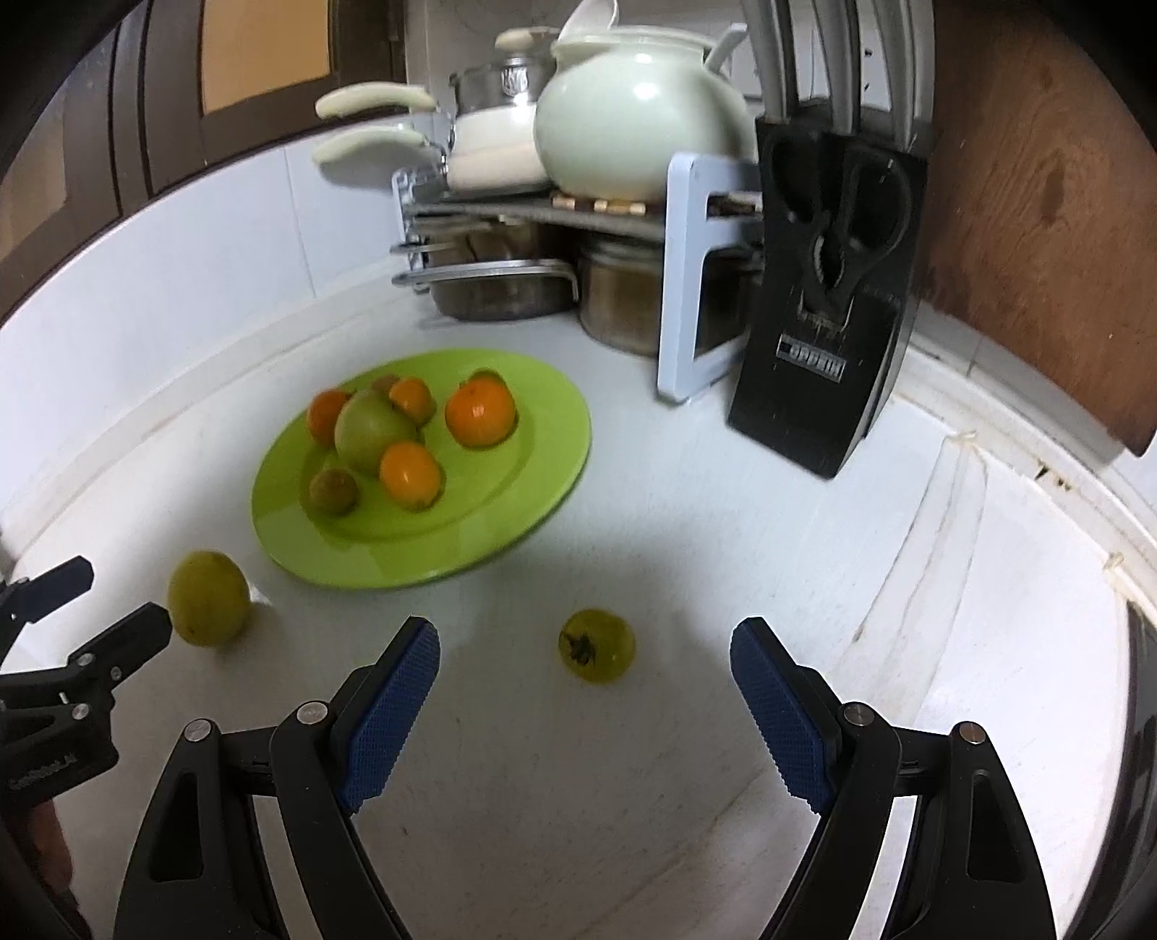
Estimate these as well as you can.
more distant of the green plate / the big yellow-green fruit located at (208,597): green plate
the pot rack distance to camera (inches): 9.2
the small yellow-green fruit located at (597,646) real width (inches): 1.1
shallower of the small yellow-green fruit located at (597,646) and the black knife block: small yellow-green fruit
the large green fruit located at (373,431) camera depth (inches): 8.8
